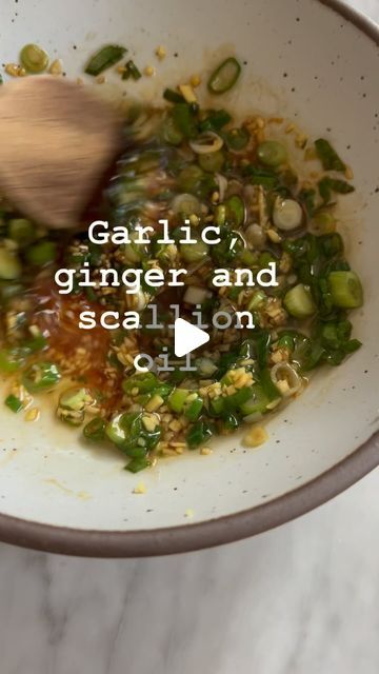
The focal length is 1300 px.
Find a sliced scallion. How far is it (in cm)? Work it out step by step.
Pixel: (104, 59)
Edge pixels: (85, 72), (122, 46)
Apparent span = √((122 - 85)² + (72 - 46)²) = 45 px
True span ≈ 1.6 cm
Depth = focal length × true span / apparent span = 1300 × 1.6 / 45 = 46.2 cm
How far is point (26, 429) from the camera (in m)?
0.441
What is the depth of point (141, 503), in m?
0.405
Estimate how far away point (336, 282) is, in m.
0.436
